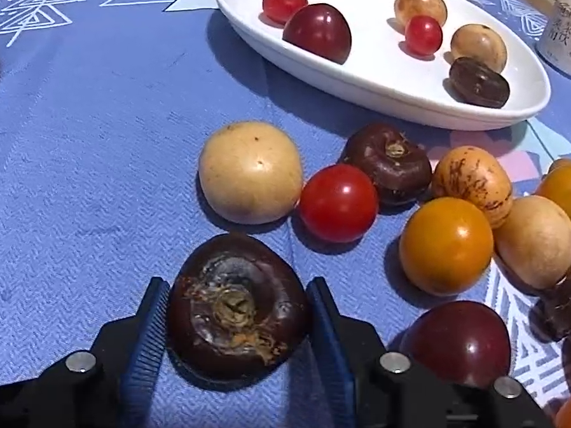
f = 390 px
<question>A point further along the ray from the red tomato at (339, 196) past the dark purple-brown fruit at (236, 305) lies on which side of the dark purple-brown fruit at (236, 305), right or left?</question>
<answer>left</answer>
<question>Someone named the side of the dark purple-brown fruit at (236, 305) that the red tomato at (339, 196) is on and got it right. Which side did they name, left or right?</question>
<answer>right</answer>
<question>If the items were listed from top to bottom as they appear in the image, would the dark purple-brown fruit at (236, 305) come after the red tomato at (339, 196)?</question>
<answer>yes</answer>
